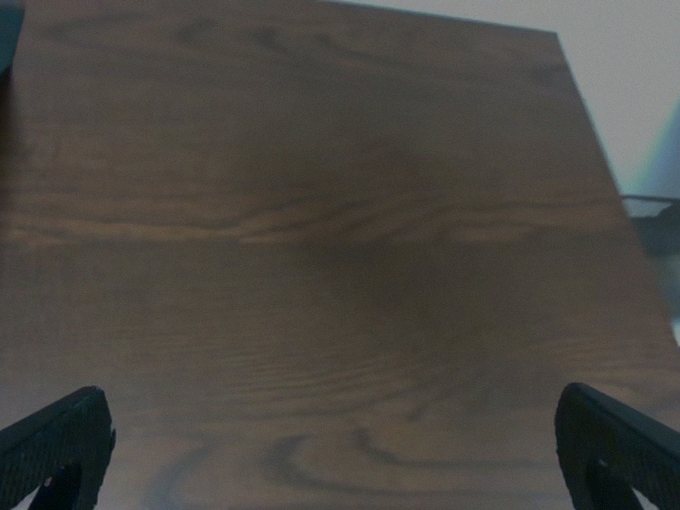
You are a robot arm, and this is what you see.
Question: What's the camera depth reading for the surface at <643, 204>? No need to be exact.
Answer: About 134cm from the camera.

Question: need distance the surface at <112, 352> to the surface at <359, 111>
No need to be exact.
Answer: Best guess: 37cm.

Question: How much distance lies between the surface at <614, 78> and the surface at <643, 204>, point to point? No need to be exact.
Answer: ~68cm

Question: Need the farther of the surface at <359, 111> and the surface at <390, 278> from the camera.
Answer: My answer is the surface at <359, 111>.

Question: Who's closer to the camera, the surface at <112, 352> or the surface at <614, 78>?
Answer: I'd say the surface at <112, 352>.

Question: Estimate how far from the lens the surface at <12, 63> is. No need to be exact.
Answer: It's roughly 45cm from the lens.

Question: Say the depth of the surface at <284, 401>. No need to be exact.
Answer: Around 40cm.

